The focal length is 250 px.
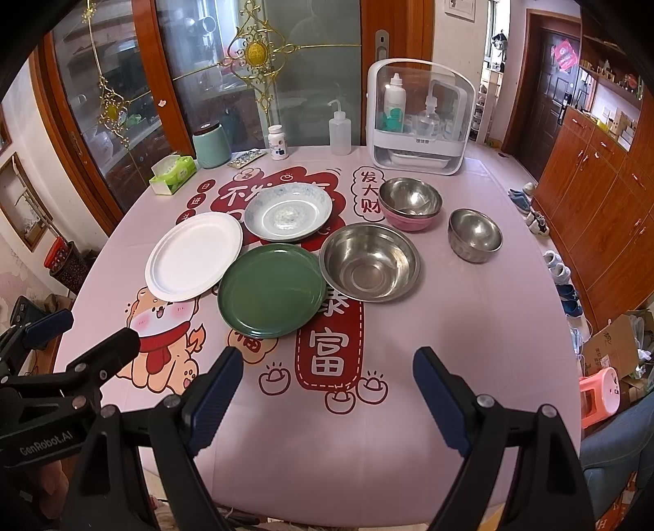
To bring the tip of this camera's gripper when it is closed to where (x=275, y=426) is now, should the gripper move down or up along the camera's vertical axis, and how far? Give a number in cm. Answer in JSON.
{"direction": "down", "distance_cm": 15.5}

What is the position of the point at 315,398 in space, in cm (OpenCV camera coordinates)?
(-1.7, 15.6, 30.4)

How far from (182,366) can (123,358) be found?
27.8 centimetres

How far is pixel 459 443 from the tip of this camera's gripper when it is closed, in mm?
81

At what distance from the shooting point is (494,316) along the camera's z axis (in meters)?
0.35

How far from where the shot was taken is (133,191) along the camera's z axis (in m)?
1.09

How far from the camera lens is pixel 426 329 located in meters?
0.35

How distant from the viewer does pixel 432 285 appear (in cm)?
39.4

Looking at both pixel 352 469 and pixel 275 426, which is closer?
pixel 352 469

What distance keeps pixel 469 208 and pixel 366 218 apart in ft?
0.86

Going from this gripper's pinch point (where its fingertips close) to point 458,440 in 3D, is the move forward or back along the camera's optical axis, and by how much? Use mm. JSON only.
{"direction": "back", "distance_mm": 62}

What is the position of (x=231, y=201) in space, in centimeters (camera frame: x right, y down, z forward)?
(-23.5, -19.4, 55.6)

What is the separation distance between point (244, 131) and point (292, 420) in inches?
32.67

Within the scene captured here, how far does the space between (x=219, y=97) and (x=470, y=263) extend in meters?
0.85

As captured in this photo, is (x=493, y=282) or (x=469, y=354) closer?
(x=469, y=354)

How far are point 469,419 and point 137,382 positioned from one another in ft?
1.52

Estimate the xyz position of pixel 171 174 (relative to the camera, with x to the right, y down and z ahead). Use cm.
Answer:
(-46.8, -31.7, 58.6)

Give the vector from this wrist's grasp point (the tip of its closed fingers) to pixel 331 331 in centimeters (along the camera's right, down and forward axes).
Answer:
(0.3, 3.7, 23.0)

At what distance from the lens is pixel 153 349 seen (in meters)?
0.34

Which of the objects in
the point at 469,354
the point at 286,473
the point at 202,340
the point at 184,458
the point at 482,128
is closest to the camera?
the point at 184,458

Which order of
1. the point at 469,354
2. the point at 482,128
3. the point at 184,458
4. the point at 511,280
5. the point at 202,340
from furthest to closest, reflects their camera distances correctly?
the point at 482,128, the point at 511,280, the point at 202,340, the point at 469,354, the point at 184,458

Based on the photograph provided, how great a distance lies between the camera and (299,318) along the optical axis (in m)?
0.36

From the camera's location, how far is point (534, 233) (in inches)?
57.76

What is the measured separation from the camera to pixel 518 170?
2039 millimetres

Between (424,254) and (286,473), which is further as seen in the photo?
(424,254)

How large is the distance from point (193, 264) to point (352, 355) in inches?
13.76

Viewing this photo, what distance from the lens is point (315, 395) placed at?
1.006 feet
